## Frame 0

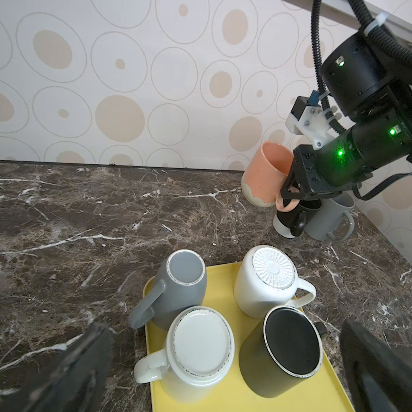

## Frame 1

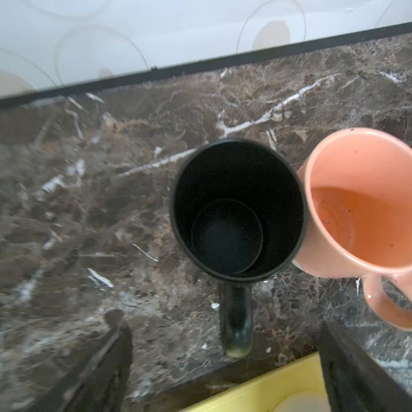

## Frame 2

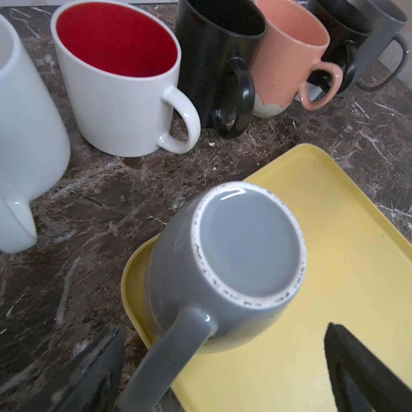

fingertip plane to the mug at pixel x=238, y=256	0.013 meters
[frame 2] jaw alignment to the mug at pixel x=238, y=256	0.006 meters to the right and 0.029 meters up
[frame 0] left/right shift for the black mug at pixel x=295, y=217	0.157 meters to the right
